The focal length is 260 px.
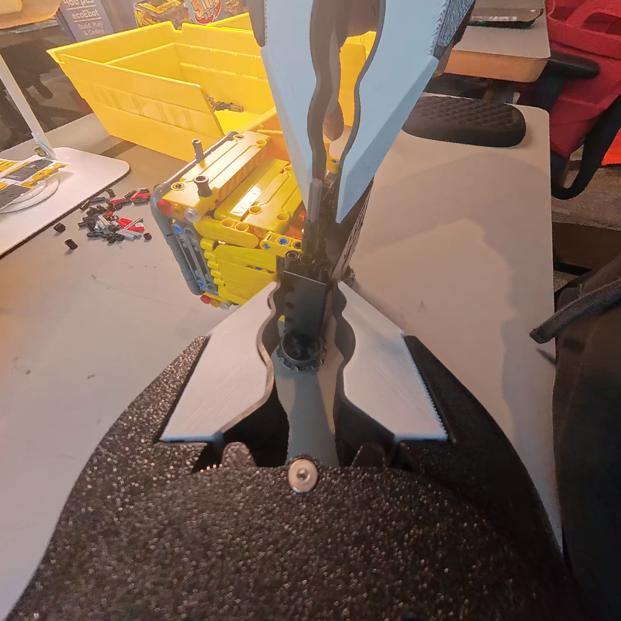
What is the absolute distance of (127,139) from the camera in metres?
0.412

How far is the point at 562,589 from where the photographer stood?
0.042 metres

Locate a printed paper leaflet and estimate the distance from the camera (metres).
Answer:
(23, 174), 0.342 metres

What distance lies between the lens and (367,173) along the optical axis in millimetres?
111

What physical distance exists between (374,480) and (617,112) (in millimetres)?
1128

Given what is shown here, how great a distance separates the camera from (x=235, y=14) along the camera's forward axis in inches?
20.30

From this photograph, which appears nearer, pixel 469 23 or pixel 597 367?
pixel 597 367

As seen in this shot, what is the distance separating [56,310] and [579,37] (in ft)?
3.731

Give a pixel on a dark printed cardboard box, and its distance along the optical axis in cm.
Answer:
(91,23), 41.3 cm

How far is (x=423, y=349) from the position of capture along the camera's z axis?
90mm

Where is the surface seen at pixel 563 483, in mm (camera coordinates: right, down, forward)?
(151, 103, 155)

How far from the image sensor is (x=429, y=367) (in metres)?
0.083

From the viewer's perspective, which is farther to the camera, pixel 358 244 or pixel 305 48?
pixel 358 244

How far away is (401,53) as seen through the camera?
0.087 metres

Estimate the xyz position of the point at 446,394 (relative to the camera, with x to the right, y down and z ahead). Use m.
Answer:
(0.039, 0.024, 0.074)

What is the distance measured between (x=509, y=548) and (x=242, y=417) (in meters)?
0.057

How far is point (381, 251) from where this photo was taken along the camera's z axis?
27.3cm

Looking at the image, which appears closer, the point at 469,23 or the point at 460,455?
the point at 460,455

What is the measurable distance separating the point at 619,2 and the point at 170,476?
1160mm
